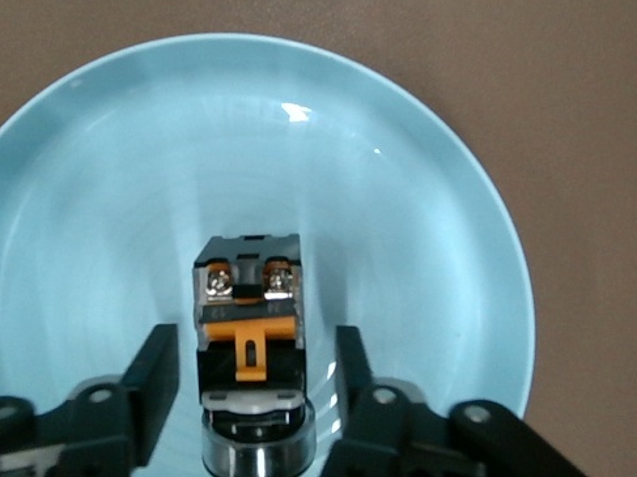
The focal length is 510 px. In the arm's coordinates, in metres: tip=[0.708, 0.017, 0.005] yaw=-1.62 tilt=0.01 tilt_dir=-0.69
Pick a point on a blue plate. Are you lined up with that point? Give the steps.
Blue plate: pixel (60, 238)
Where the gripper would land: (254, 369)
Offset right in the image ≈ -0.063 m
Offset up in the image ≈ 0.043 m
Image right, in the arm's axes = (cos(yaw), sin(yaw)) = (cos(-1.62), sin(-1.62)) = (-0.049, -0.999)
Image up, in the arm's axes = (-sin(yaw), cos(yaw)) = (0.999, -0.049)
Move = offset right * image right + offset up * image up = -0.063 * (-0.049, -0.999) + 0.043 * (0.999, -0.049) = (0.046, 0.061) m
Goal = tip + move = (0.708, 0.017) + (0.046, 0.061) = (0.754, 0.078) m
Distance to move = sqrt(0.046^2 + 0.061^2) = 0.076 m
Lined up (within 0.02 m)? 0.076 >= 0.02, so no
